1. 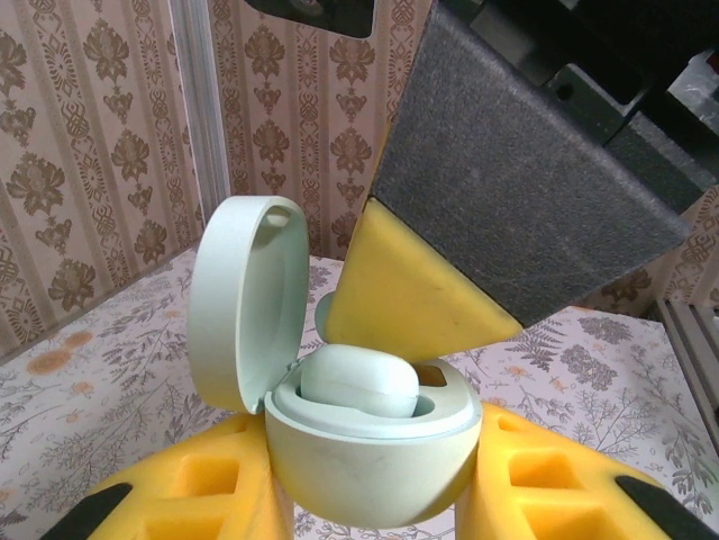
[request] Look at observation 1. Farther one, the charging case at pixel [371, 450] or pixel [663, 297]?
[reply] pixel [663, 297]
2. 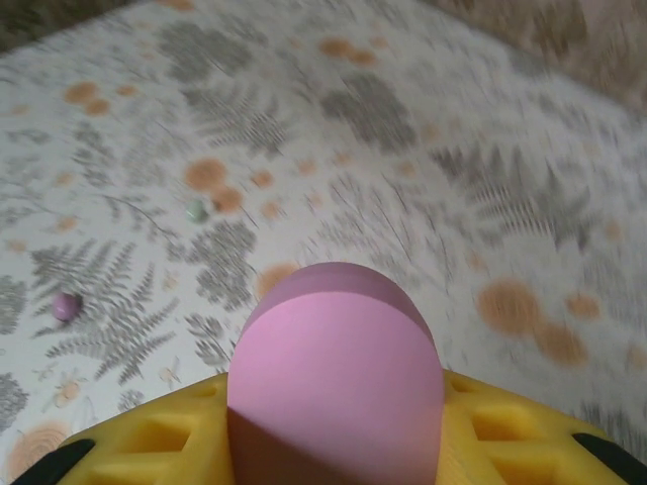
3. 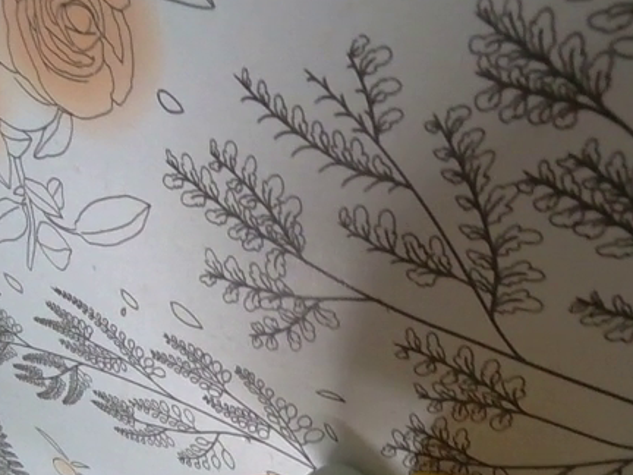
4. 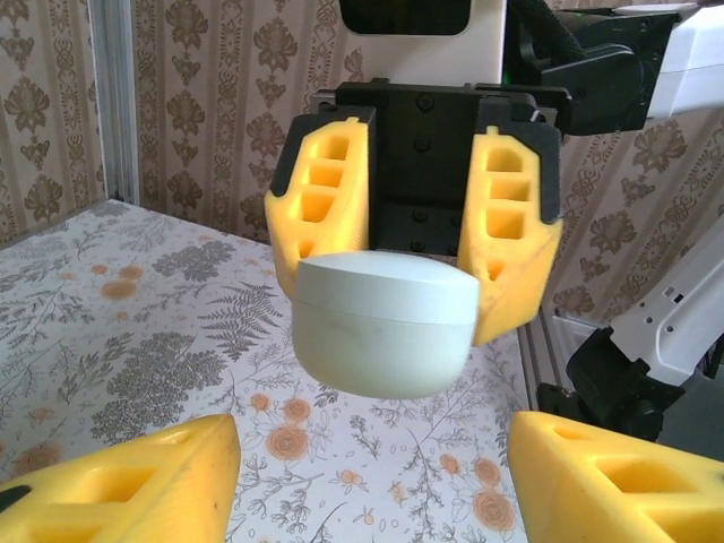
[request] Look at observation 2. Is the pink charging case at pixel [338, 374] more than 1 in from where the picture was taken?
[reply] Yes.
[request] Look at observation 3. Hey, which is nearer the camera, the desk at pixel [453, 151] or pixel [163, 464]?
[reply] desk at pixel [453, 151]
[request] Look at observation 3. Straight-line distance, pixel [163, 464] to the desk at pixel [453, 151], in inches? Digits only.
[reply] 3.8
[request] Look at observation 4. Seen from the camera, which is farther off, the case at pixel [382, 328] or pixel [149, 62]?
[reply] pixel [149, 62]
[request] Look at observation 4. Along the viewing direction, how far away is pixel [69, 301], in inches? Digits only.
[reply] 20.4
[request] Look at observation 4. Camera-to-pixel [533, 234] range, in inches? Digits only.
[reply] 4.5
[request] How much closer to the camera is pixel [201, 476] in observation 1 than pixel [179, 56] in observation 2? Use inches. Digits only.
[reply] 16.4
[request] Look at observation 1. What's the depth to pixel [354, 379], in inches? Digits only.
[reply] 3.0
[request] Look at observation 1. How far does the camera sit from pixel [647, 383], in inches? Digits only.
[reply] 18.5
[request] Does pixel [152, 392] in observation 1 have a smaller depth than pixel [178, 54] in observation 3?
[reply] No.
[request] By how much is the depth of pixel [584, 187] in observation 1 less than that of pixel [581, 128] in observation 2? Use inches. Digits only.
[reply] 12.7
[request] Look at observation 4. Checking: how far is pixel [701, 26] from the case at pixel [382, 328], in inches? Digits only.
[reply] 10.2
